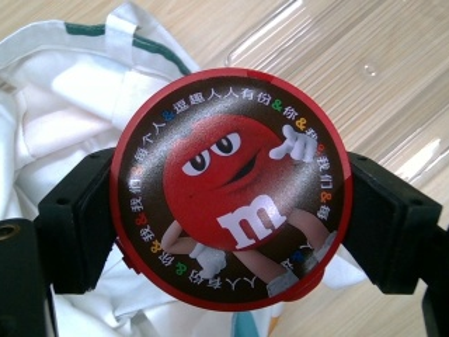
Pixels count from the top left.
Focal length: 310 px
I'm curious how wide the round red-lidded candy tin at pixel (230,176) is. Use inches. 2.6 in
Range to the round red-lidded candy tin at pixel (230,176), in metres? 0.084 m
